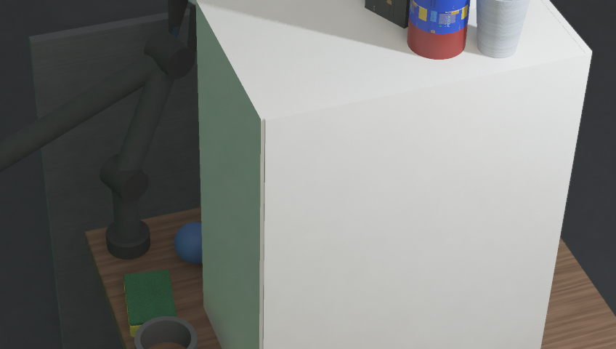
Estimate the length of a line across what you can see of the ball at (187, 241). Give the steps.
True size ≈ 6.1 cm
Opposite edges: (187, 223), (188, 262)
Size in the image = √((188 - 187)² + (262 - 223)²) = 39 px
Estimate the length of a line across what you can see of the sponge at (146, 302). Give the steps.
True size ≈ 7.3 cm
Opposite edges: (126, 306), (173, 299)
Size in the image = √((173 - 126)² + (306 - 299)²) = 48 px
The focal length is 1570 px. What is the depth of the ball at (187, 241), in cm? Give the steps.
Depth = focal length · true size / size in the image = 1570 · 6.1 / 39 = 245.6 cm
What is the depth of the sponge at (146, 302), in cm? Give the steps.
Depth = focal length · true size / size in the image = 1570 · 7.3 / 48 = 238.8 cm
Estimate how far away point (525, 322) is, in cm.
233.1
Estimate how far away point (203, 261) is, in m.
2.400
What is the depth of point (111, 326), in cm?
319.4
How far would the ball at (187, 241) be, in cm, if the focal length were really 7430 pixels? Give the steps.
Depth = focal length · true size / size in the image = 7430 · 6.1 / 39 = 1162.1 cm
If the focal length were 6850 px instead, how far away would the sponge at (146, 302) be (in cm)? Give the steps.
Depth = focal length · true size / size in the image = 6850 · 7.3 / 48 = 1041.8 cm
